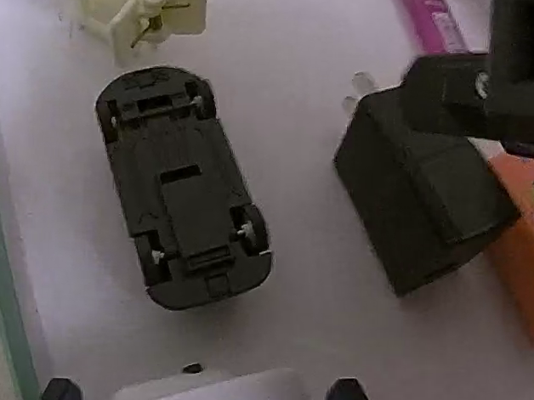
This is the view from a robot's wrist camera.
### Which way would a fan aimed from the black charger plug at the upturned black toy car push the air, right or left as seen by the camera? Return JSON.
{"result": "left"}

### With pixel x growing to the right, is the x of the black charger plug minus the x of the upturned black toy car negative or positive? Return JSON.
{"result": "positive"}

